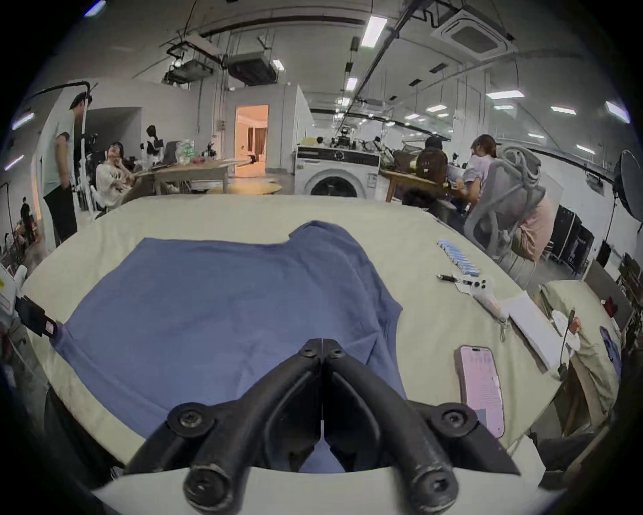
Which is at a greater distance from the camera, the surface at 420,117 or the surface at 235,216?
The surface at 420,117
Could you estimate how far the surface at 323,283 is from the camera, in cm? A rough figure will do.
34 centimetres
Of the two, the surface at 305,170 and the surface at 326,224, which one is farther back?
The surface at 305,170
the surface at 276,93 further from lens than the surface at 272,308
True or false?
True
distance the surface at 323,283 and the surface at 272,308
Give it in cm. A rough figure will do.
10 centimetres
